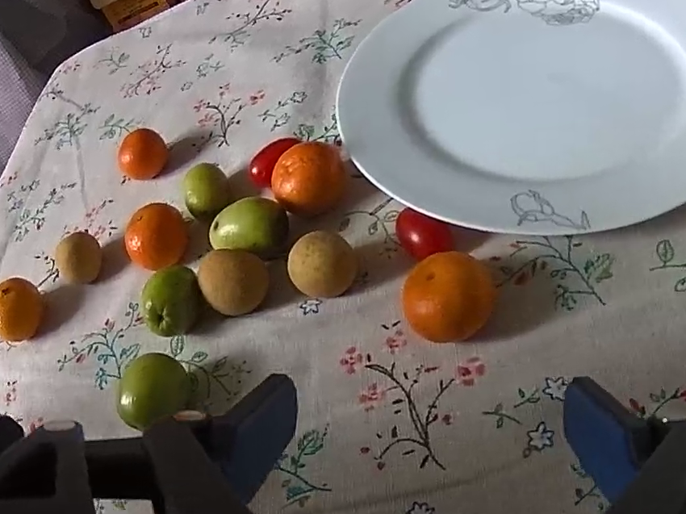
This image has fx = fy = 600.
> Does a 1.7 centimetres opening suffice to grasp the orange near (446, 298) across its width? Return a boolean.
false
> how far the tomato near (263, 164) from the brown round fruit near (232, 276)
roughly 6.9 centimetres
> Which is nearest the camera out of the tomato near (263, 164) and the brown round fruit near (232, 276)?
the brown round fruit
> What is the true 3D distance from the white plate near (567, 98) to the orange near (446, 298)?
roughly 13.1 centimetres
